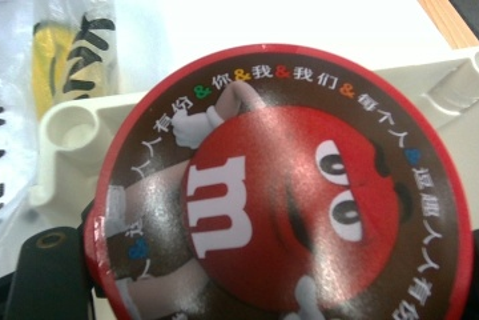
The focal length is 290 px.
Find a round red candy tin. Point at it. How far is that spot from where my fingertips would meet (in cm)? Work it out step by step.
Where the fingertips would meet: pixel (252, 176), depth ≈ 11.2 cm
Round red candy tin: pixel (280, 210), depth ≈ 4.3 cm
Ahead = object depth - fingertip depth = 4.3 - 11.2 = -6.9 cm
Right of the fingertips ≈ -0.1 cm
Down from the fingertips ≈ 0.1 cm
Distance = √(ahead² + right² + down²) = √((-6.9)² + (-0.1)² + 0.1²) = 6.9 cm
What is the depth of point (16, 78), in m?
0.183
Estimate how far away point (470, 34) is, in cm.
27.5
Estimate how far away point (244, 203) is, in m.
0.043
